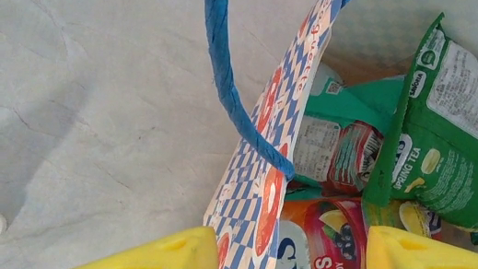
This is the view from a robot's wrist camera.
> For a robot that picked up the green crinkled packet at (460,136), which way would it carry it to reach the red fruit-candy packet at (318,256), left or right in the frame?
left
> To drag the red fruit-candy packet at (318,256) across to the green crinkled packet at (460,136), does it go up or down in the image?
up
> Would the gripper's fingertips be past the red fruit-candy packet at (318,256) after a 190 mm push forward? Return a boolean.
true
